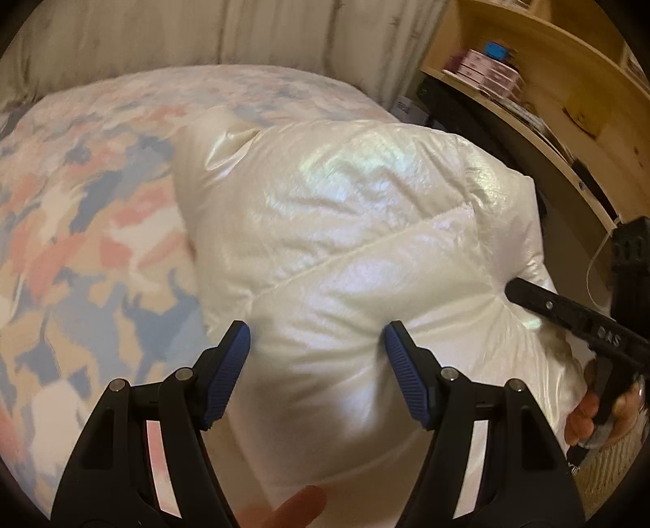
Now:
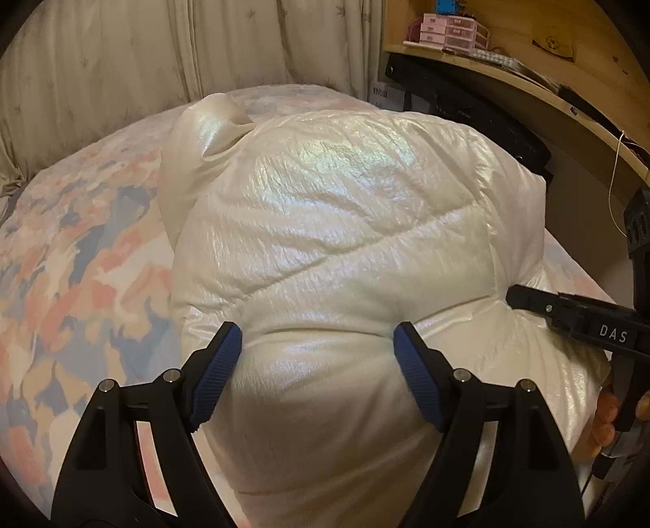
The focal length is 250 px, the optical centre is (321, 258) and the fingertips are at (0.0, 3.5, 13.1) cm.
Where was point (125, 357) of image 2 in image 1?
[142, 331]
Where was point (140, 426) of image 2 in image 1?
[149, 425]
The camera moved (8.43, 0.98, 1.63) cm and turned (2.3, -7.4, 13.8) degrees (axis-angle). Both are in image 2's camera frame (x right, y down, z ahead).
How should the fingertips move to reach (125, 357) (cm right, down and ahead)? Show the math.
Match in image 1: (142, 331)
Lens distortion: too large to triangulate
Depth by eye ≈ 19.4 cm
Right of the camera ≈ -21.5 cm
Down from the camera ≈ 10.9 cm
From the fingertips = (right, down, depth) - fingertips = (-21.5, 10.9, 19.4) - (0.0, 3.5, 13.1) = (-21.5, 7.4, 6.3) cm
Between the fingers? no
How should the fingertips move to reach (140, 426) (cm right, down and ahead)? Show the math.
Match in image 1: (149, 425)
Lens distortion: too large to triangulate
Depth by eye ≈ 14.9 cm
Right of the camera ≈ -17.5 cm
Down from the camera ≈ 16.3 cm
From the fingertips = (right, down, depth) - fingertips = (-17.5, 16.3, 14.9) - (0.0, 3.5, 13.1) = (-17.5, 12.8, 1.8) cm
Between the fingers? no
